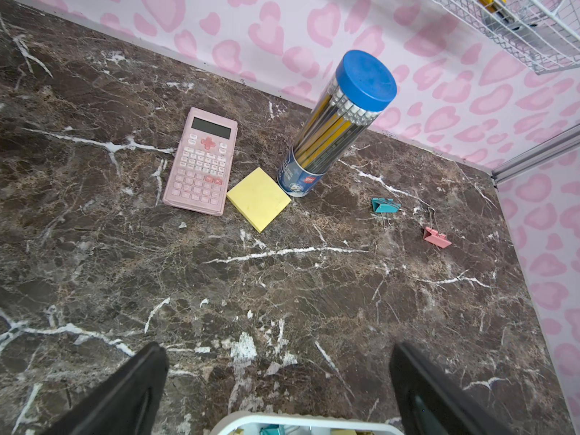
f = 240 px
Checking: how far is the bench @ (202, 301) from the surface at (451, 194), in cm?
About 58.6 centimeters apart.
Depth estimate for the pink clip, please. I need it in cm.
The depth is 49.3 centimeters.
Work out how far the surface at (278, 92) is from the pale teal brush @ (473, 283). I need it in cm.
I'd need a view that shows the pale teal brush, and this one doesn't.
